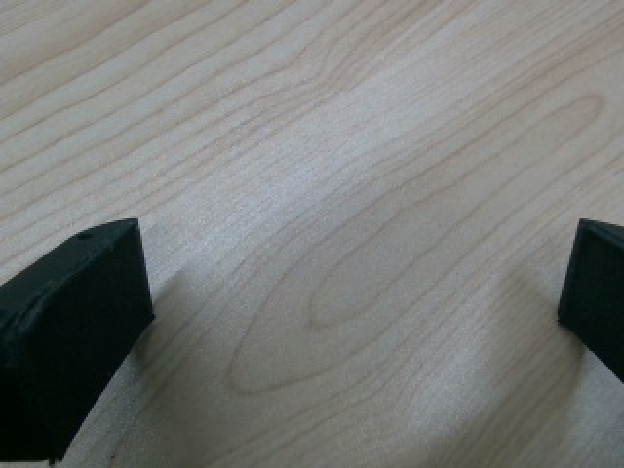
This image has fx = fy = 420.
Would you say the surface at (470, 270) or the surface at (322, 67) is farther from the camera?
surface at (322, 67)
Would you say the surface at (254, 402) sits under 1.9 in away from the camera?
no
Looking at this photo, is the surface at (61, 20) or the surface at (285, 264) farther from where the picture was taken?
surface at (61, 20)
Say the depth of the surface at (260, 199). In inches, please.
4.3
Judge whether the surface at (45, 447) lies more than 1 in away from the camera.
yes
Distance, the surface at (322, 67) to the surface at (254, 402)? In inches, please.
3.7
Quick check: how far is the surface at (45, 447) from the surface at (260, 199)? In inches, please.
2.7
